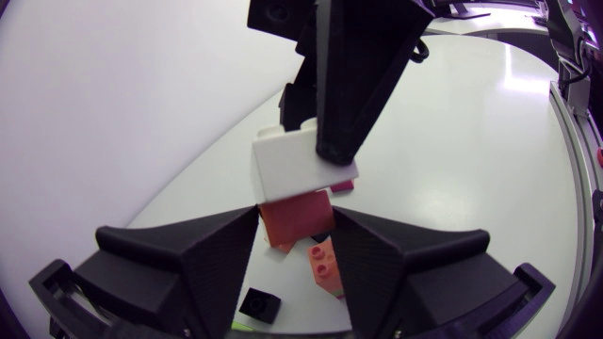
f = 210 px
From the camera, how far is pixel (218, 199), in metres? The camera is 0.402 metres from pixel (218, 199).
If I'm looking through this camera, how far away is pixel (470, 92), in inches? I'd estimate 11.7 inches.
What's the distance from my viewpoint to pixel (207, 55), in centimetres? Close to 62.5 centimetres.
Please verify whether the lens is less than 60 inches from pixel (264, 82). Yes
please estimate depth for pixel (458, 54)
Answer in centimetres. Roughly 44.0 centimetres.
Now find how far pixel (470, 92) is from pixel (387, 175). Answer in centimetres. Estimated: 27.1 centimetres.
